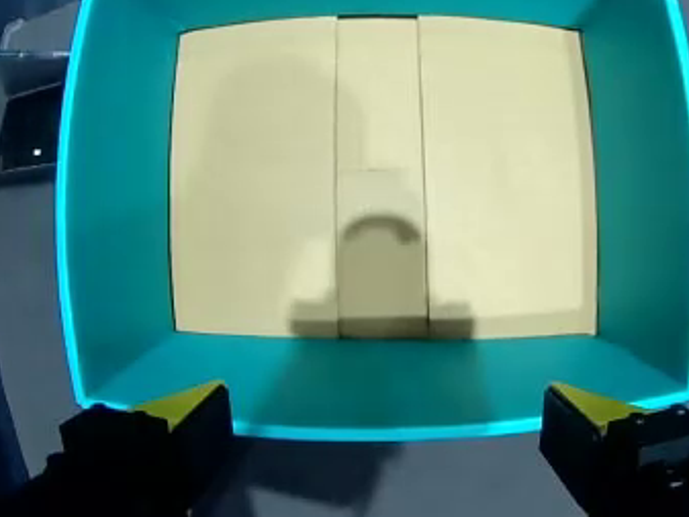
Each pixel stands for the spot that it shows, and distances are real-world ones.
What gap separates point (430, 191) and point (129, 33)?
0.260 meters

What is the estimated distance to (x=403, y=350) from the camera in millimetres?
308

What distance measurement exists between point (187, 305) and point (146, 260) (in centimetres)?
5.7

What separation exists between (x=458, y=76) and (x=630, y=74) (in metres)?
0.135

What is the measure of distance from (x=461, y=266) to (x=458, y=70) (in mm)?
156

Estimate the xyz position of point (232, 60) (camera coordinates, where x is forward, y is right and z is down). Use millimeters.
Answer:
(330, -99, -164)

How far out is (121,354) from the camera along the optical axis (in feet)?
0.880

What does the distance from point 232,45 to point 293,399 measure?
0.282 metres

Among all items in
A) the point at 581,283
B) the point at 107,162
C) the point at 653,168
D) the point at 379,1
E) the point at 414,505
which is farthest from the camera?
the point at 414,505

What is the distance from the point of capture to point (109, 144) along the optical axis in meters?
0.256

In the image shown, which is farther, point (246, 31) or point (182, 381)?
point (246, 31)

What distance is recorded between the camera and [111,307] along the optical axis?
10.28 inches

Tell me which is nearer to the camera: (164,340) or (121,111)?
(121,111)

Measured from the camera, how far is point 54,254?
14.59 inches

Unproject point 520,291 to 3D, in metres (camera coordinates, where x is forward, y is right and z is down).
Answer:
(0.320, 0.137, 0.027)

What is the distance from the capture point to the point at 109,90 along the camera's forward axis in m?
0.247

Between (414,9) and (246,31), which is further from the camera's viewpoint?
(246,31)

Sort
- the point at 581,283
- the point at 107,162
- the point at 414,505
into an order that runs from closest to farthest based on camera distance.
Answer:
the point at 107,162, the point at 581,283, the point at 414,505

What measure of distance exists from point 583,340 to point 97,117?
386 millimetres

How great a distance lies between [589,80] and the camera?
29.5 cm

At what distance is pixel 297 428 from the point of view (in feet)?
0.670

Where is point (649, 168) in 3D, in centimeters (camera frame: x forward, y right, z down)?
(22.6, 19.6, -5.7)

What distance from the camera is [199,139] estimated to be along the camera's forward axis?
0.339 m
